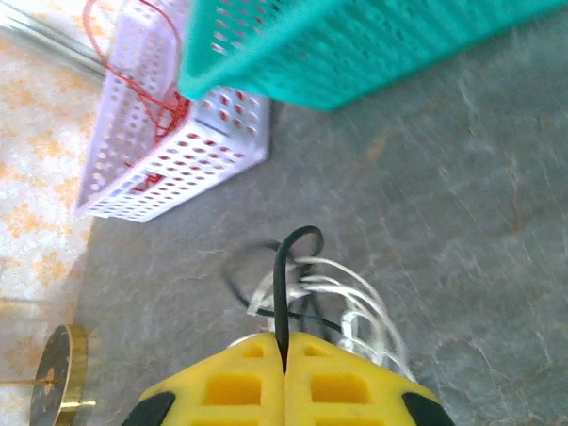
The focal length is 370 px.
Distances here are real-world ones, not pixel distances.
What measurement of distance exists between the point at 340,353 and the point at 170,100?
0.50m

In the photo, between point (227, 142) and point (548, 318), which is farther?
point (227, 142)

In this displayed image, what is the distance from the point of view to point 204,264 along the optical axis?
34.7 centimetres

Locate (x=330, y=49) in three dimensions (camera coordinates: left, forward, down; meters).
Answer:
(-0.024, 0.190, -0.085)

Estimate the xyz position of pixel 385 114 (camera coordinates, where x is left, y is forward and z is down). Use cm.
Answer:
(-6.7, 24.2, -6.5)

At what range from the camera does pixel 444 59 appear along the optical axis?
221 mm

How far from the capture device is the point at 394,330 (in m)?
0.20

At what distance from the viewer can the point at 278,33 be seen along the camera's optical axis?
0.16 metres

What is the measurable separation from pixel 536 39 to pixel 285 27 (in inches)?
5.15

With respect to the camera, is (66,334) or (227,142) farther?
(66,334)

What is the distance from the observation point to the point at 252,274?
29.4 cm

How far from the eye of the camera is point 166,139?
278 millimetres

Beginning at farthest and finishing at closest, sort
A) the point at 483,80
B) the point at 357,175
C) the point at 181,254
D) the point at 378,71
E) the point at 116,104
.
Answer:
the point at 116,104, the point at 181,254, the point at 357,175, the point at 378,71, the point at 483,80

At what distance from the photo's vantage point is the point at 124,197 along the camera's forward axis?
38.2 cm

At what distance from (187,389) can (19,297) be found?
2.272ft

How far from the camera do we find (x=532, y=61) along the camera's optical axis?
0.18 meters

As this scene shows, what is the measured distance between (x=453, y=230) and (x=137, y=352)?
351 millimetres
